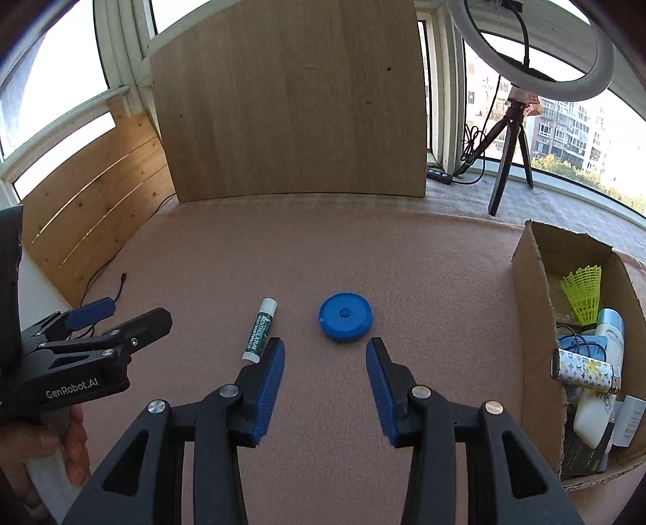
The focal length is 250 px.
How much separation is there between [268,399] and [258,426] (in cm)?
1.4

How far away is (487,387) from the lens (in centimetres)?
16.4

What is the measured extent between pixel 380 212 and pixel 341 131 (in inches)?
5.62

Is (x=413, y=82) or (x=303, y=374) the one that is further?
(x=413, y=82)

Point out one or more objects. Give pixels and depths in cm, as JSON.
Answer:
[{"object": "lip balm tube", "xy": [260, 330], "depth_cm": 22.8}, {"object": "pink desk", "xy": [423, 282], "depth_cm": 25.0}, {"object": "blue disc", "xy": [345, 318], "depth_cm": 22.3}, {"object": "cardboard box", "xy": [533, 323], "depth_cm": 16.1}]

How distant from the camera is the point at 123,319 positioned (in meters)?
0.29

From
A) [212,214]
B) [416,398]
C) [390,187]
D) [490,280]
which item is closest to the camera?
[416,398]

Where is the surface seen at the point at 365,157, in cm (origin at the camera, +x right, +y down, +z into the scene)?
(6.4, -19.0, 35.1)

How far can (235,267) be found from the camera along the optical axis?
317 millimetres

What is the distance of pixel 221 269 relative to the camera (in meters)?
0.32

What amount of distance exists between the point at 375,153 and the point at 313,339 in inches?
11.33

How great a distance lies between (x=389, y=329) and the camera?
222mm

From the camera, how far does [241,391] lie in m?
0.08

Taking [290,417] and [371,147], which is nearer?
[290,417]

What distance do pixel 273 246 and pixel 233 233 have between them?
9.0cm

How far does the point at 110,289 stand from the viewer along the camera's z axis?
34.8 cm

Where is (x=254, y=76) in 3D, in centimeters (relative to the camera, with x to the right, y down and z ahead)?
(-11.8, -34.2, 30.2)

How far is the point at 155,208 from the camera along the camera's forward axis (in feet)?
1.74
